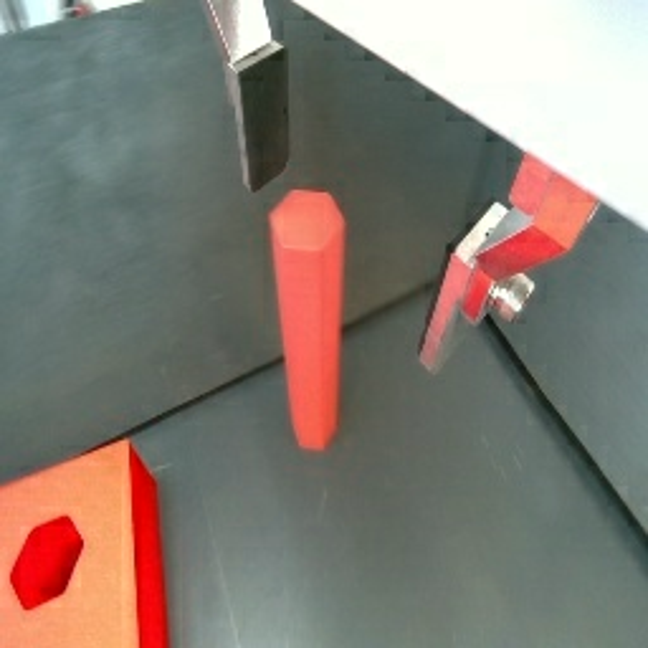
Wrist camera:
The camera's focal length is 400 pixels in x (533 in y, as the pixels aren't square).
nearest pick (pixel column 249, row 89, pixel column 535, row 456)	pixel column 249, row 89
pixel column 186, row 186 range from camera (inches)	11.0
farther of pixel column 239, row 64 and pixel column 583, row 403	pixel column 583, row 403
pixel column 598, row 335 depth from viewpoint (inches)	10.8
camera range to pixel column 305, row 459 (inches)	11.1
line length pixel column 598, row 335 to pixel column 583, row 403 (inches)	1.5
